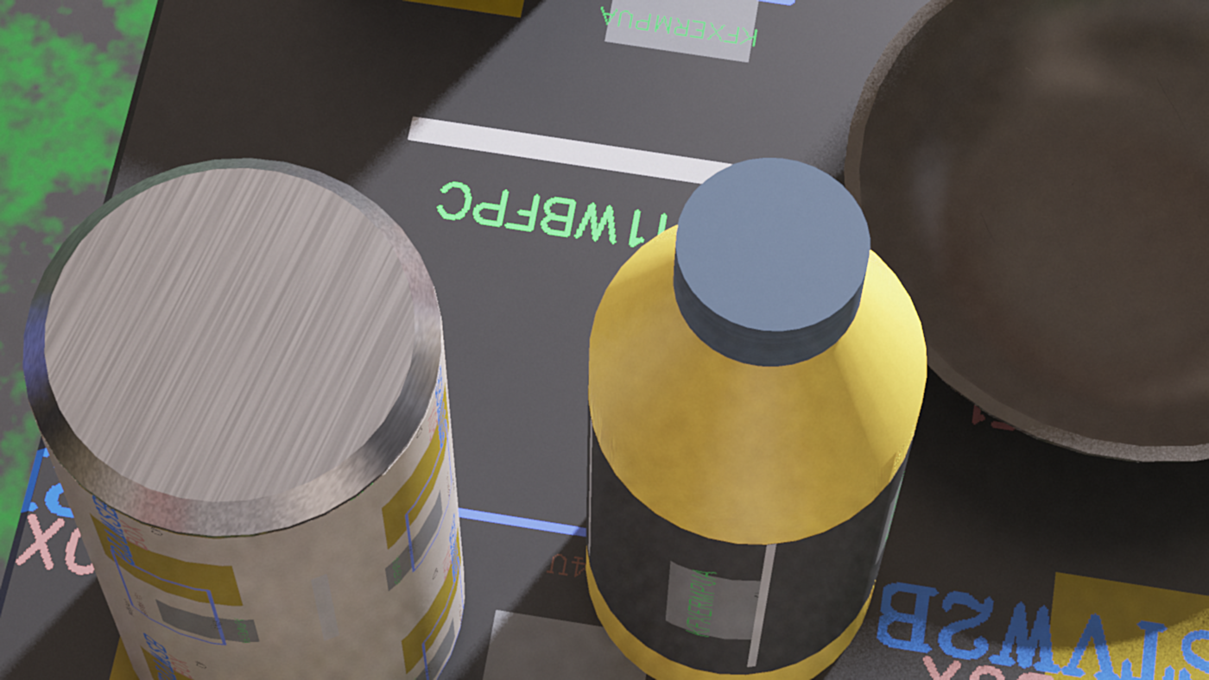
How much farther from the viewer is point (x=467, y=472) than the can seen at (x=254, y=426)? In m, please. 0.129
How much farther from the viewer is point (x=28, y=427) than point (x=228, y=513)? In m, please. 0.994
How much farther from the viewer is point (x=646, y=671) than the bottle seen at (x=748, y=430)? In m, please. 0.097
